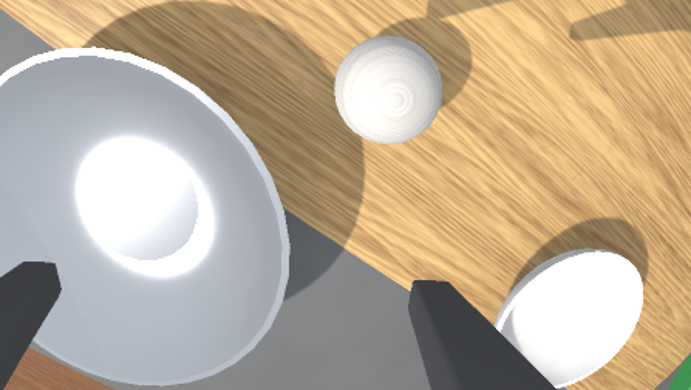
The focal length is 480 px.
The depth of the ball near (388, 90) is 0.165m.
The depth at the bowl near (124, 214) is 0.220m.
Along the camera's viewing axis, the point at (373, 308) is 0.253m out.
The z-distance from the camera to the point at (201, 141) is 0.201m.
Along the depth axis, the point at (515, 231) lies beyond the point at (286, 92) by 0.031m.
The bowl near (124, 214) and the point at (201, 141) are 0.061m apart.
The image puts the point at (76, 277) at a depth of 0.222m.
